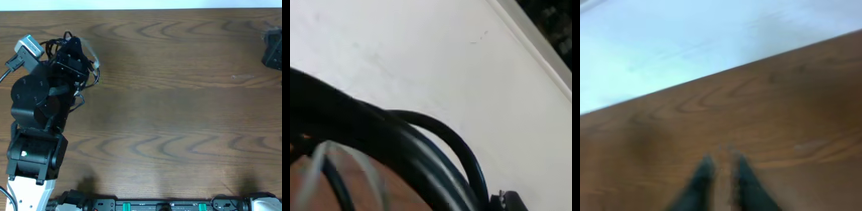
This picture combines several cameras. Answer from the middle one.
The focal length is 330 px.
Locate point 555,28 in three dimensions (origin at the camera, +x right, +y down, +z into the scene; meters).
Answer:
(0.227, -0.141, 0.565)

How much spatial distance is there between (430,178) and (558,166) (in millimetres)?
647

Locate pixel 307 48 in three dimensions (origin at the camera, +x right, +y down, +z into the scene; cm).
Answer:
(-19.8, -9.4, 57.2)

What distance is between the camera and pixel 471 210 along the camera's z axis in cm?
8.0

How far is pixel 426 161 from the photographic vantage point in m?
0.081

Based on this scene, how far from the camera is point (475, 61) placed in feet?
1.767

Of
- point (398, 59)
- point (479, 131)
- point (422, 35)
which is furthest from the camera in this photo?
point (479, 131)

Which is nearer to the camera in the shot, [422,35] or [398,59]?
[422,35]

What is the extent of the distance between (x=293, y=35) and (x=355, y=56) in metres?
0.099

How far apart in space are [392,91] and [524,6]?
276mm

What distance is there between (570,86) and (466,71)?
18.7 cm

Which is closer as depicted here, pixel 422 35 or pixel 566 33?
pixel 422 35

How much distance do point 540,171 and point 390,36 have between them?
0.411 meters

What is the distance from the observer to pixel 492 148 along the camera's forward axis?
0.650 metres

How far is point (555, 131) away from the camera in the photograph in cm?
60.4

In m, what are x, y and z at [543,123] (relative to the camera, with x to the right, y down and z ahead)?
(0.213, 0.033, 0.596)

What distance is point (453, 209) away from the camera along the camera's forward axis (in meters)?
0.077

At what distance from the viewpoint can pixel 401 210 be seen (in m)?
0.645

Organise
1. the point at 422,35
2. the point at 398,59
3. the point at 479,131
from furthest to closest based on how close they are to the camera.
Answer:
the point at 479,131, the point at 398,59, the point at 422,35

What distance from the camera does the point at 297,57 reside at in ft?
1.923

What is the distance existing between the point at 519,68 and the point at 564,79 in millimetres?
86

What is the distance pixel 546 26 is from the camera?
563 mm
